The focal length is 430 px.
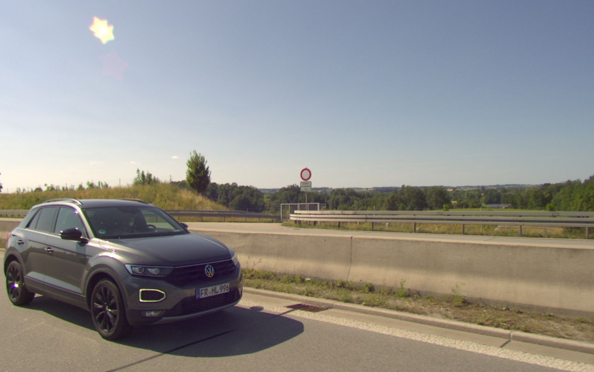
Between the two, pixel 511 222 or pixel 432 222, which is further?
pixel 432 222

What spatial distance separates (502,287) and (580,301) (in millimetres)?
834

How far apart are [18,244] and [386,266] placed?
5.96m

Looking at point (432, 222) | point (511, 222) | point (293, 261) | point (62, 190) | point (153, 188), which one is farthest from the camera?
point (62, 190)

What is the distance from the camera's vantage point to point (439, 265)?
654 cm

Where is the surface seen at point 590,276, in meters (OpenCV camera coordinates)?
(3.51, 1.07, 5.52)

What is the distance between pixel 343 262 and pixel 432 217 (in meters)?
12.1

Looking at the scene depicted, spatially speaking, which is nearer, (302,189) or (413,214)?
(413,214)

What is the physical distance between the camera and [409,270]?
675 centimetres

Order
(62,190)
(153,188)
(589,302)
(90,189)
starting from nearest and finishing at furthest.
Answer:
(589,302), (153,188), (90,189), (62,190)

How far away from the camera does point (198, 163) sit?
45113mm

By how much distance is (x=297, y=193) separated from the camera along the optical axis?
2584cm

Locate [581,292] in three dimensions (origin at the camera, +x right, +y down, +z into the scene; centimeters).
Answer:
(339, 125, 549)

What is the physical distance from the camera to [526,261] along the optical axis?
5914 mm

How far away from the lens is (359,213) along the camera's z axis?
20813 mm

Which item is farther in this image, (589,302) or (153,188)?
(153,188)

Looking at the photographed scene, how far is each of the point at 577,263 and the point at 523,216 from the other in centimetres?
1236

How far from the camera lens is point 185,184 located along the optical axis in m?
44.6

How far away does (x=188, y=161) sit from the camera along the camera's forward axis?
44.9 meters

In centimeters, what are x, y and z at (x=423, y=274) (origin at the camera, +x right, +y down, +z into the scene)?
(189, 131, 667)

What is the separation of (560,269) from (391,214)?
14239mm

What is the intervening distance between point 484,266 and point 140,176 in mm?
50610

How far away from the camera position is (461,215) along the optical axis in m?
18.2
